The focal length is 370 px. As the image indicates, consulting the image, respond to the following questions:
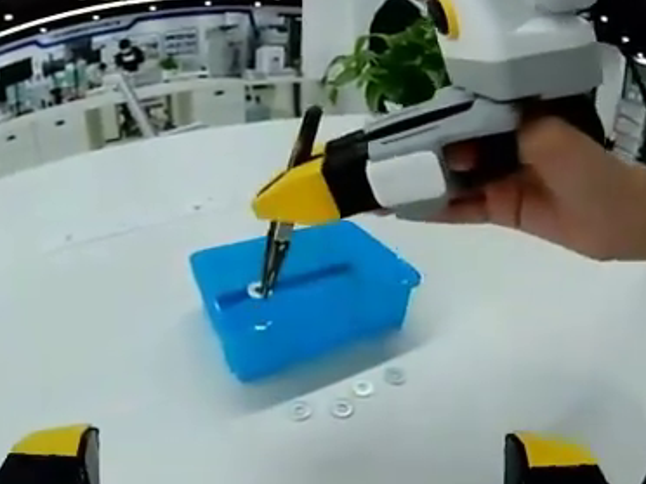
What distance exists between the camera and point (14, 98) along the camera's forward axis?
335.2cm

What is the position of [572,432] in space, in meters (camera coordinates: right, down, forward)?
(0.196, 0.144, 0.206)

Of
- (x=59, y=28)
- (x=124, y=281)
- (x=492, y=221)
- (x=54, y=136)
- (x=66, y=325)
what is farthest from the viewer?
(x=59, y=28)

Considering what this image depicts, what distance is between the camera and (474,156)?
0.477 feet

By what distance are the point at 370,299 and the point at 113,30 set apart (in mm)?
5457

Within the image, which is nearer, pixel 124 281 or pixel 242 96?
pixel 124 281

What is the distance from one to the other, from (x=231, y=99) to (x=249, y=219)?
7.684 feet

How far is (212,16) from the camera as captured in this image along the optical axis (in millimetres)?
4281

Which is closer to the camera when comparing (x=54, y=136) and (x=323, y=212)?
(x=323, y=212)

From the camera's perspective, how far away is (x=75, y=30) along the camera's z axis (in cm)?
362.8

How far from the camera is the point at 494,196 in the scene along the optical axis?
18.6 centimetres

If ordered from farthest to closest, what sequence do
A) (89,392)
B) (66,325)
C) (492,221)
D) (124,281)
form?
(124,281) > (66,325) > (89,392) > (492,221)

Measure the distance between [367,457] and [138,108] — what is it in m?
1.18

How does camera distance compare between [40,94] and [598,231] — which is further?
[40,94]

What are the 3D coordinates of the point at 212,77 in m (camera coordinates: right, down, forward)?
(-0.976, -1.499, 2.967)

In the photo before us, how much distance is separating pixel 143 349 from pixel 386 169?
9.88 inches

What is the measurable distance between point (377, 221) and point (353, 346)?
0.787 feet

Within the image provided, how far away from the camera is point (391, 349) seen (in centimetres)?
29.3

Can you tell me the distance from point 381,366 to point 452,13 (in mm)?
246

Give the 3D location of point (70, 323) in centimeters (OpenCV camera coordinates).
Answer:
(-24.6, 7.9, 29.1)

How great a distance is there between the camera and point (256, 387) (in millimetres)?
253

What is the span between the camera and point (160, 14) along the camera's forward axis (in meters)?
4.01

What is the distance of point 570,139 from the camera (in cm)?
13.0
